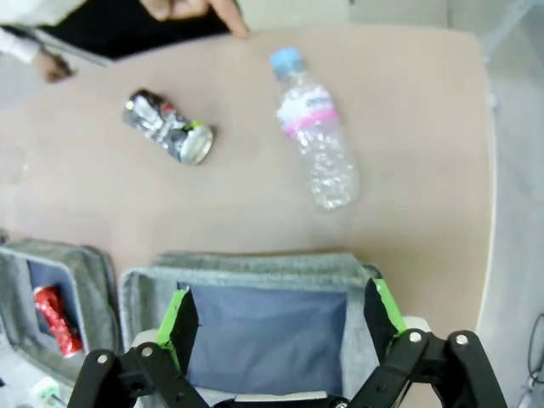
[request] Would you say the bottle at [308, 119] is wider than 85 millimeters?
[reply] no
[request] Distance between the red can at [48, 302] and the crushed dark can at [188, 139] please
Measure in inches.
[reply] 14 inches
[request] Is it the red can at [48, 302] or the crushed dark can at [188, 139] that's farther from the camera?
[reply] the red can
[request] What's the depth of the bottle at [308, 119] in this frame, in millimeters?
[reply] 275 millimeters
